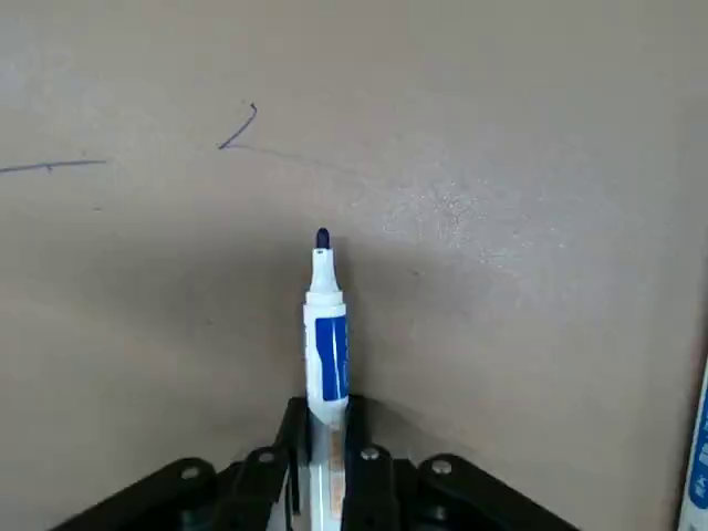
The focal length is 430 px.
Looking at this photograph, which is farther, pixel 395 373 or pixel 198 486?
pixel 395 373

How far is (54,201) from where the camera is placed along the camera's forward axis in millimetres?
160

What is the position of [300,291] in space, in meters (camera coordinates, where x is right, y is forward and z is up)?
(-0.020, 0.156, -0.009)

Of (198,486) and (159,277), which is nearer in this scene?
(198,486)

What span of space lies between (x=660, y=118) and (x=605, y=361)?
3.43 inches

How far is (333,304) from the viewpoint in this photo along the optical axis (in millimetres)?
139

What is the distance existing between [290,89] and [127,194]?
0.072 metres

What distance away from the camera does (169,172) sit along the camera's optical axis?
6.20 inches

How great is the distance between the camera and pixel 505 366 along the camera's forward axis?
0.153 metres

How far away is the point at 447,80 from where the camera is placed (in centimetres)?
15.2

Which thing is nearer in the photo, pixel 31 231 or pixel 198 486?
pixel 198 486

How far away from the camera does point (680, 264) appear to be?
149 millimetres

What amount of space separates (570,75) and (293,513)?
168 millimetres

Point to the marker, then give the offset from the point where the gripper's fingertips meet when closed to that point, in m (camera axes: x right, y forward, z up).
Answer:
(324, 333), offset (-0.001, -0.019, 0.033)

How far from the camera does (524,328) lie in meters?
0.152

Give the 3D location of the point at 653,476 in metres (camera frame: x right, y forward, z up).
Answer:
(0.105, 0.151, -0.074)

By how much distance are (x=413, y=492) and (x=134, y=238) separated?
129 mm

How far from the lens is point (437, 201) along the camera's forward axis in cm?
15.3
